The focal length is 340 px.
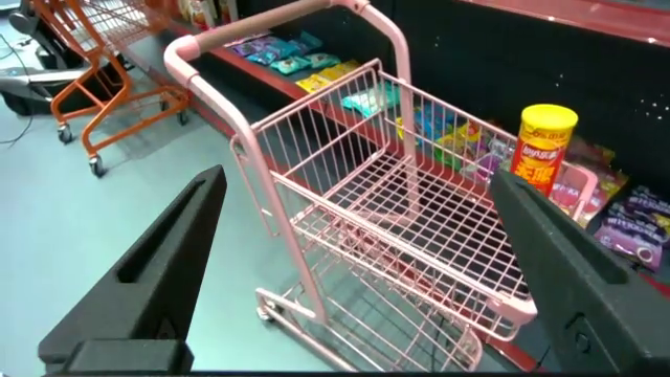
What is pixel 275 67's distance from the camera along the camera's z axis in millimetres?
1272

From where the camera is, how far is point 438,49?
3.308ft

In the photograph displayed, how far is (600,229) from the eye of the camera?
0.689m

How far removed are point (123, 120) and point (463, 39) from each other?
1.950 m

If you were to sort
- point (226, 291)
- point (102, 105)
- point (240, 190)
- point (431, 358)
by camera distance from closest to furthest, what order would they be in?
point (431, 358), point (226, 291), point (240, 190), point (102, 105)

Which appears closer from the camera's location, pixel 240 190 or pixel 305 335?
pixel 305 335

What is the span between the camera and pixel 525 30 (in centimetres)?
81.6

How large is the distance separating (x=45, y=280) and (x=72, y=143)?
93.5 centimetres

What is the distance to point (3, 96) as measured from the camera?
2071 mm

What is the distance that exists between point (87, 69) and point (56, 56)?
0.771 feet

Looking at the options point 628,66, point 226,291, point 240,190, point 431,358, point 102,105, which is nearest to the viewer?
point 628,66

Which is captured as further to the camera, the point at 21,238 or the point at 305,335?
the point at 21,238

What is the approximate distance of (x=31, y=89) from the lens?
6.470 feet

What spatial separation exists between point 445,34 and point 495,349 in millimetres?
903

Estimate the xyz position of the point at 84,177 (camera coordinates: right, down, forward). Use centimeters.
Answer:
(-124.8, -8.4, 167.1)

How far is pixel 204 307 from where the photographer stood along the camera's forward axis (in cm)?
116.8

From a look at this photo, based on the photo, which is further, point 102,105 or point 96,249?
point 102,105

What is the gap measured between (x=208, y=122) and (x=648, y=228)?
1896 mm

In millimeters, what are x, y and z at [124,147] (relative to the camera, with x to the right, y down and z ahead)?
(-1139, -254, 1816)

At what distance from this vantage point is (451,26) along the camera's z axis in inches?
37.01

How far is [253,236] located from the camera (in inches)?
53.61

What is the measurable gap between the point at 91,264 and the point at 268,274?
2.320ft

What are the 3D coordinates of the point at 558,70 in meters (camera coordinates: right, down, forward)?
(0.535, -0.297, 0.810)
